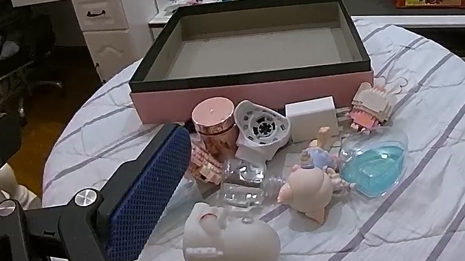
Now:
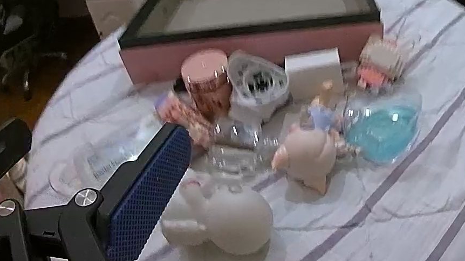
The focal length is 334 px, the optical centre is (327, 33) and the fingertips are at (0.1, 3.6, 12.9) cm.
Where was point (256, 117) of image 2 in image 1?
[260, 157]
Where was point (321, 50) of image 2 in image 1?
[318, 98]
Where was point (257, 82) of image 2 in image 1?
[261, 126]
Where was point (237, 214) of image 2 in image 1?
[249, 241]
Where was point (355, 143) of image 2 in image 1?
[349, 179]
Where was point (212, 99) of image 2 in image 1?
[220, 141]
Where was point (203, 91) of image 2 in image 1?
[211, 133]
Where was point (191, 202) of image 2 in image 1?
[209, 232]
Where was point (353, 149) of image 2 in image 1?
[347, 184]
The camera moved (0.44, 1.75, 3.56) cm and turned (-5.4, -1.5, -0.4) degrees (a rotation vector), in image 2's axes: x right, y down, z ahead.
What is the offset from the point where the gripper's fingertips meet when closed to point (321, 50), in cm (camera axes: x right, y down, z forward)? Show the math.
Match in image 1: (318, 98)
Lens distortion: too large to triangulate
Depth ≈ 33.5 cm
Right of the camera = (x - centre x) × depth / focal length = (321 - 327) × 33.5 / 334 = -0.6 cm
Down from the camera = (y - centre y) × depth / focal length = (50 - 33) × 33.5 / 334 = 1.7 cm
From the fingertips = (right, down, depth) - fingertips = (-0.6, 1.7, 33.5) - (0.1, 3.6, 12.9) = (-0.7, -1.9, 20.6) cm
Between the fingers? no
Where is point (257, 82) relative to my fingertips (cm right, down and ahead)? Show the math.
Match in image 1: (261, 126)
Lens distortion: too large to triangulate
Depth ≈ 28.5 cm
Right of the camera ≈ -6.2 cm
Down from the camera ≈ 4.3 cm
From the fingertips = (right, down, depth) - fingertips = (-6.2, 4.3, 28.5) - (0.1, 3.6, 12.9) = (-6.3, 0.7, 15.6) cm
Between the fingers? no
